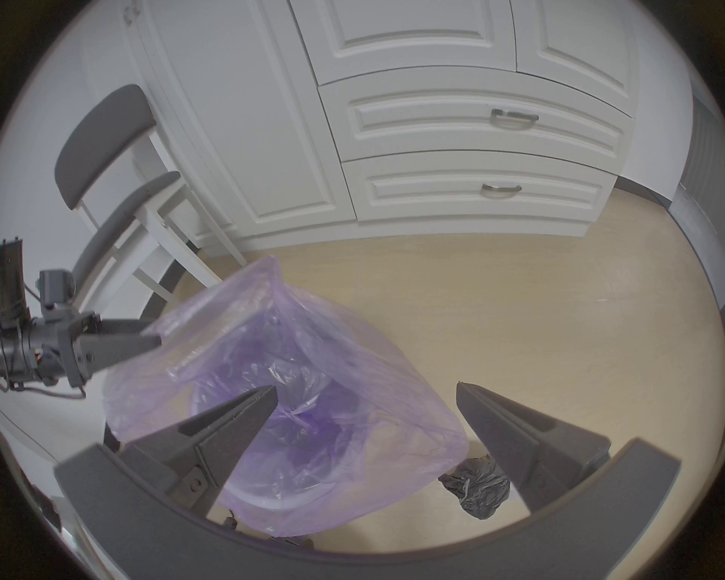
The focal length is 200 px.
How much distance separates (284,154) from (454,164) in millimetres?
414

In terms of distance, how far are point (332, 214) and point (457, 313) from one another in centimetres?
43.9

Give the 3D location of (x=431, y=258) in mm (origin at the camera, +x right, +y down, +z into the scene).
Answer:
(195, -92, 534)

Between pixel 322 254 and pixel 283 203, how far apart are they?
20.5 centimetres

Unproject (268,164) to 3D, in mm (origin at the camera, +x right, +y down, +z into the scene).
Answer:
(-250, -334, 435)

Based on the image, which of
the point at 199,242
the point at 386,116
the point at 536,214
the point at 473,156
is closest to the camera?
the point at 386,116

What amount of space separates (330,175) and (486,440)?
549 millimetres

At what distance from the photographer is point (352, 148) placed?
1.277 ft

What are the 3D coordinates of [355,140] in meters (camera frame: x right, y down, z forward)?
(-0.016, -0.337, 0.373)

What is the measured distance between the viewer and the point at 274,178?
0.47 m

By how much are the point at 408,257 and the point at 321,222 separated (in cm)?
29.1

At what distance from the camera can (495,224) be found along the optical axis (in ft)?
1.66

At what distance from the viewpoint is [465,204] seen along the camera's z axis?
0.46 m

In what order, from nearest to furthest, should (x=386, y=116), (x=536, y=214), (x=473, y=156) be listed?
1. (x=386, y=116)
2. (x=473, y=156)
3. (x=536, y=214)

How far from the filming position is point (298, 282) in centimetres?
59.0

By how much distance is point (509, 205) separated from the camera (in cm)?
43.4

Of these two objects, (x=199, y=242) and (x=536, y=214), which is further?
(x=199, y=242)

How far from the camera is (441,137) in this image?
0.34m

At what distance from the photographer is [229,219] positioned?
608 millimetres

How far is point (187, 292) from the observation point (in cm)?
72.8

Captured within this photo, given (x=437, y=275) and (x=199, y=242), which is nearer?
(x=437, y=275)

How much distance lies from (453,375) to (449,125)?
51.6 cm
